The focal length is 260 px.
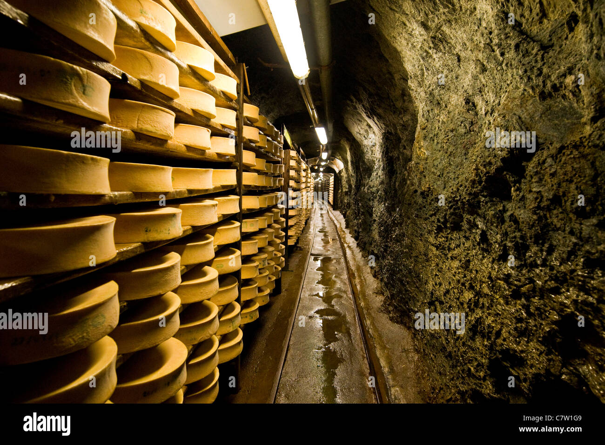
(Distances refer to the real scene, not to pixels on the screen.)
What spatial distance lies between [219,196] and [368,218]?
6.39m

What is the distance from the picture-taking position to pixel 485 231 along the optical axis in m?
2.21

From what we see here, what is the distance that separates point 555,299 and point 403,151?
3.67 m

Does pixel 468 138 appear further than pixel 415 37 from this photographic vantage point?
No

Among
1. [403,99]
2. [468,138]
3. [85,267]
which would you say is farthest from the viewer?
[403,99]

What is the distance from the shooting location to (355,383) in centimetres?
338

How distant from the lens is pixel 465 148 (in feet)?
8.34

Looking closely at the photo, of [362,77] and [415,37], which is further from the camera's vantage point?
[362,77]

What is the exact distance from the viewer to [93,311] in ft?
3.21

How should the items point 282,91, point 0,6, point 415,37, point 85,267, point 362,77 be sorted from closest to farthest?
point 0,6
point 85,267
point 415,37
point 362,77
point 282,91

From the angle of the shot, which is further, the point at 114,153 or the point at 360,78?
the point at 360,78

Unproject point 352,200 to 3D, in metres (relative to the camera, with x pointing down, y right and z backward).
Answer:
(-1.09, 2.46, -12.80)

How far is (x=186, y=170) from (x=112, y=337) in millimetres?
1120

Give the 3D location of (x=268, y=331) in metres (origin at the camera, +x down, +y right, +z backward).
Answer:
(1.74, -0.54, -4.18)

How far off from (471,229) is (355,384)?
2.39m

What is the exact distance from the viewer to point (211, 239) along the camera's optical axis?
6.84 feet

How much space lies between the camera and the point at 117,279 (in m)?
1.31

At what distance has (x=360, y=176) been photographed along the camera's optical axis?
10359 mm

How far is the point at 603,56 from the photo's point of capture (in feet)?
4.22

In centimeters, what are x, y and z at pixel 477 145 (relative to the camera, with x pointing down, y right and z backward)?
(-69, 156, -233)

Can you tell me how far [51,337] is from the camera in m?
0.87

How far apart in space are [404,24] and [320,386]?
4.49m
